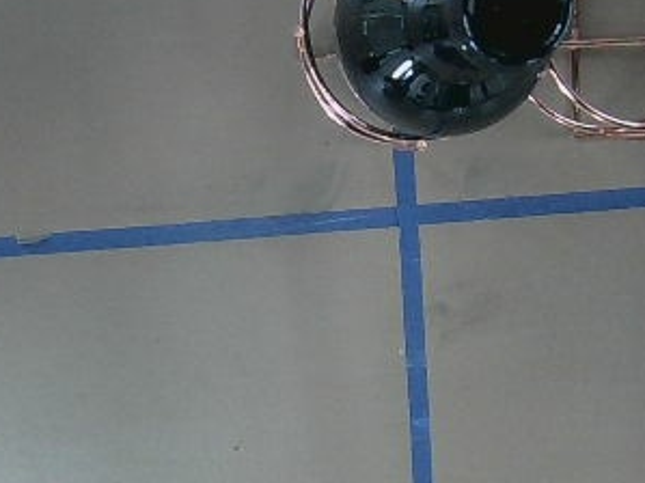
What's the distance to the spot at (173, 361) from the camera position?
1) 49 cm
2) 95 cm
1)

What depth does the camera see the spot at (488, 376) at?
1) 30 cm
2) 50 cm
2)

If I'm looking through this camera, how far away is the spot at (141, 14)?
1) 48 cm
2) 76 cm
1)

